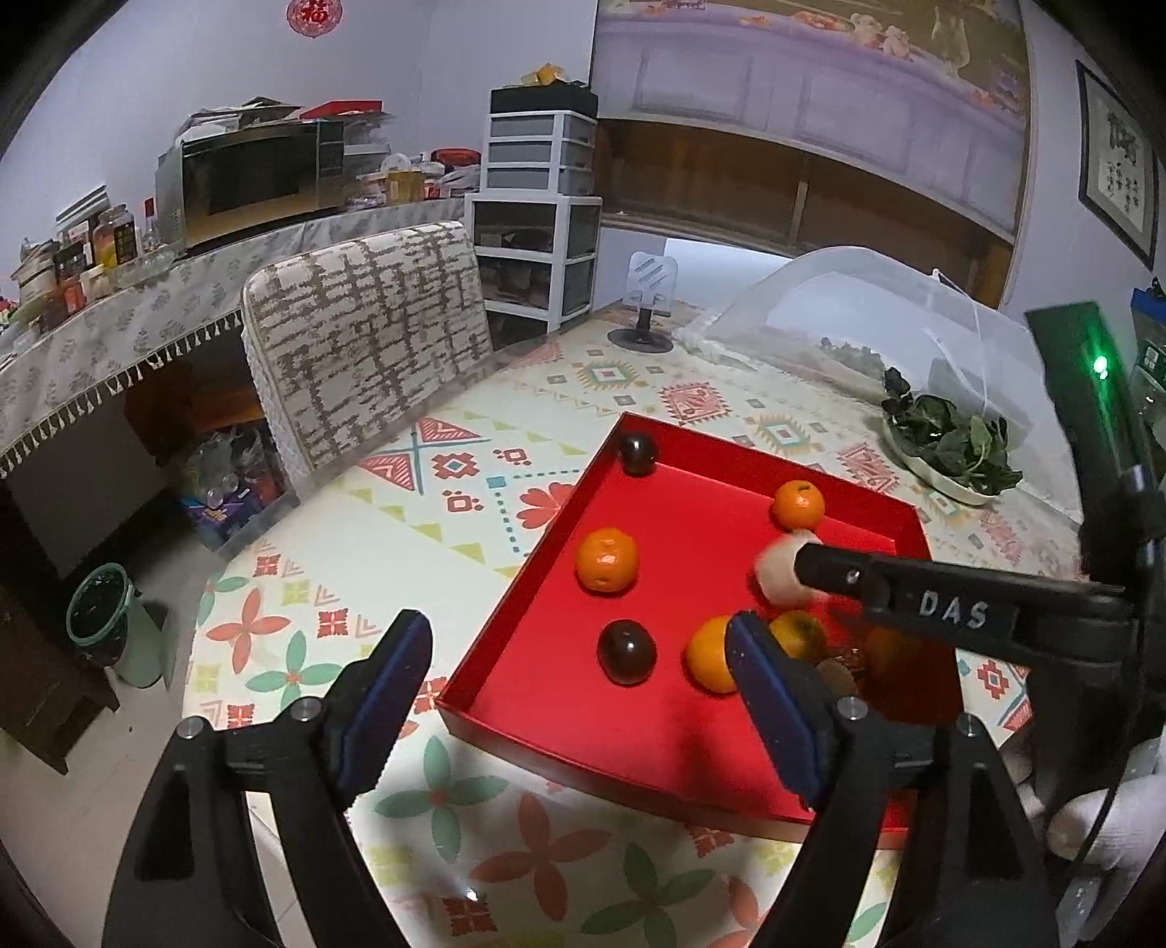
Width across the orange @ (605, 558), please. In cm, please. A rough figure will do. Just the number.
3
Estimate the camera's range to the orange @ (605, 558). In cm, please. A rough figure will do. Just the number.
21
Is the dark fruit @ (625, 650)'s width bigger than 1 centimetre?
Yes
